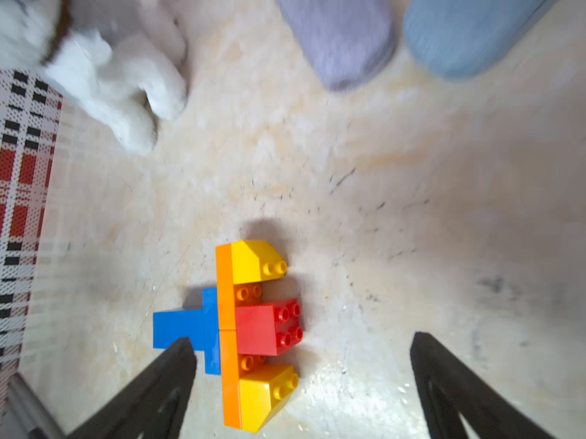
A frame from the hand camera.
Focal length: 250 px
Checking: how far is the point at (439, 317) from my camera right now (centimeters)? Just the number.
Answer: 15.2
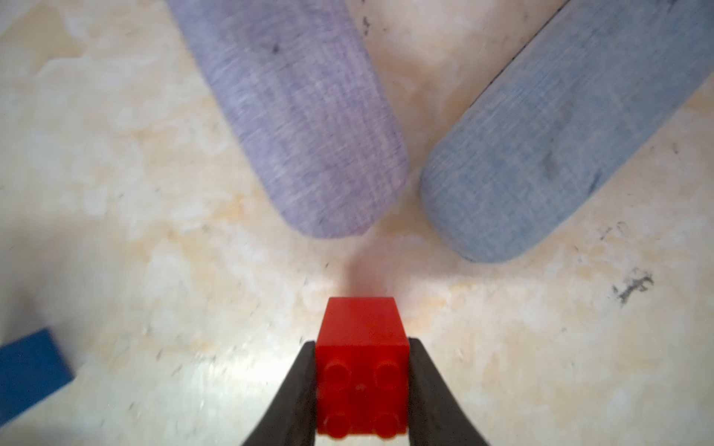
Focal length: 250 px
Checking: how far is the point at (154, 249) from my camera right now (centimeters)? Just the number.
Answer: 13.5
